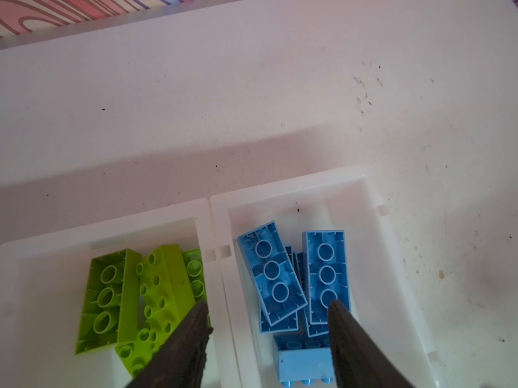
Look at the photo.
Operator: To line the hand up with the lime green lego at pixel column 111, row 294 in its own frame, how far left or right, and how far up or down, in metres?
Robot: The sideways and vertical offset from the gripper's axis to the lime green lego at pixel column 111, row 294 is 0.120 m to the left and 0.056 m down.
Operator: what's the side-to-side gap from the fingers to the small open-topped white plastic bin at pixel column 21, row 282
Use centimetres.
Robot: 14.1 cm to the left, roughly.
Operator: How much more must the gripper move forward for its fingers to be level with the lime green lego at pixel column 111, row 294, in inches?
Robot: 2.3 in.
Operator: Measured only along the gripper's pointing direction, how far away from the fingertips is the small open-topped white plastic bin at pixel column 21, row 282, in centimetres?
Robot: 3.0 cm.
